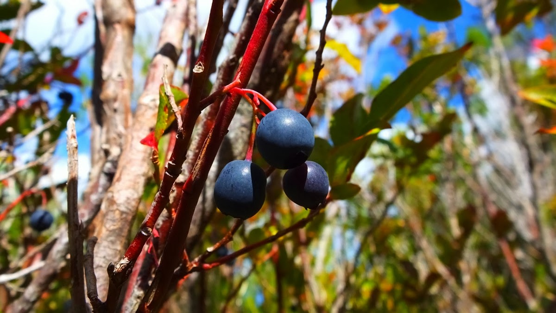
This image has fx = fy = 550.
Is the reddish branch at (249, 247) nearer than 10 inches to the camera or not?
Yes.

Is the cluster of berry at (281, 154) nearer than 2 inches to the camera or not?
No.

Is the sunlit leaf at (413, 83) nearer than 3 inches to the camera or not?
No.

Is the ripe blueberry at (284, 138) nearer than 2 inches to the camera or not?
No.

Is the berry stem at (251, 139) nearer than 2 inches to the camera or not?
No.

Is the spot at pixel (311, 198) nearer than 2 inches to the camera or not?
No.

